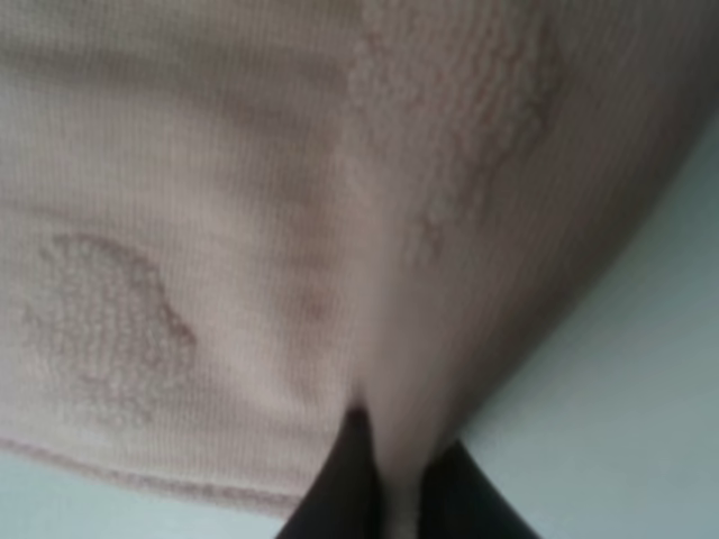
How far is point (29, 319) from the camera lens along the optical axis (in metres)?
0.107

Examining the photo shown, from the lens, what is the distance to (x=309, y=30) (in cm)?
8.4

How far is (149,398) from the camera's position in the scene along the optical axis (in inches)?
4.39

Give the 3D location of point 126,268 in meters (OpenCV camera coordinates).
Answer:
(-0.034, 0.000, 0.102)

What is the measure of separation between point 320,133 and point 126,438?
6.4 centimetres

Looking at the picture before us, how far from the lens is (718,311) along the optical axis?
0.097 meters

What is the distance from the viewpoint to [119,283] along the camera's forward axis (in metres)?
0.103

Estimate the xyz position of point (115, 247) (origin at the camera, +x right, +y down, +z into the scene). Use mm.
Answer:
(-36, -3, 101)

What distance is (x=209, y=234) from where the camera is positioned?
0.319 feet

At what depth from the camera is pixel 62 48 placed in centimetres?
8.7

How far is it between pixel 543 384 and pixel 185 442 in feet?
0.196

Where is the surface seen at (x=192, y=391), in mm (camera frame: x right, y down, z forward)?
(-27, 20, 111)

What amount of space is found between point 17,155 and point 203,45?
3.2 cm

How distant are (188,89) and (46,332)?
47 millimetres

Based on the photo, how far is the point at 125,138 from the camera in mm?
92

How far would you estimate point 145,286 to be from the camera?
10.3 centimetres

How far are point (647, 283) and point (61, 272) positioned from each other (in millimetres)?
85
